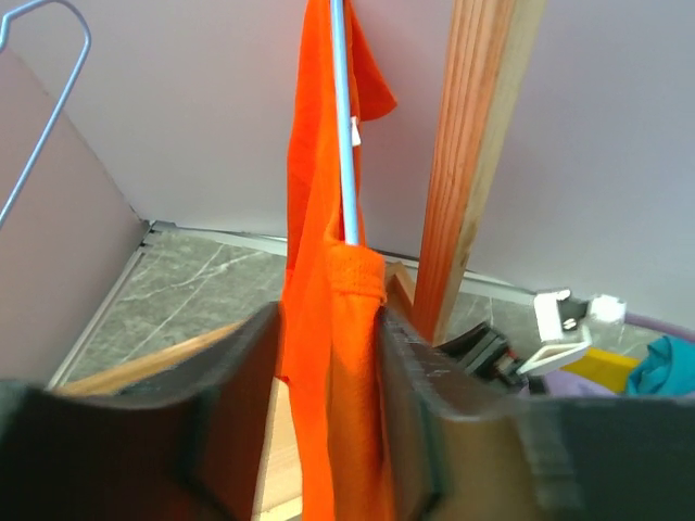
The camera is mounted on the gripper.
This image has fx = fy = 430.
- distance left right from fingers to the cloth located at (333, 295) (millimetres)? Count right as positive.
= 2
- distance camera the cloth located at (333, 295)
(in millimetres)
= 142
